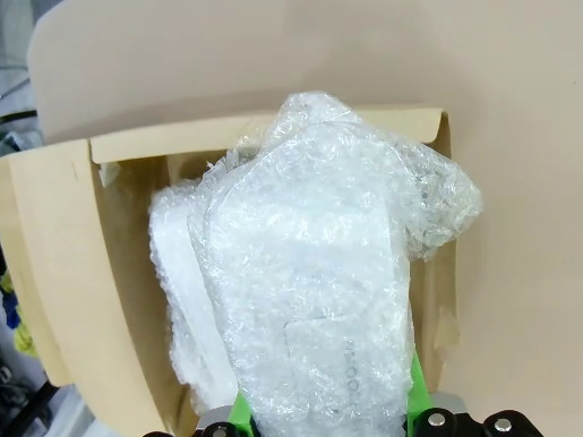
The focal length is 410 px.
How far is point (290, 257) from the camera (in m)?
0.099
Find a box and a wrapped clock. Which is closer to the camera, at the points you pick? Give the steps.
Box: pixel (59, 253), depth: about 24.4 cm
Wrapped clock: pixel (314, 286), depth: about 10.1 cm
Comparison: 10.1 < 24.4
Closer to the camera: wrapped clock
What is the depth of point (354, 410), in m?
0.112
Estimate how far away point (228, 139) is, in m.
0.180
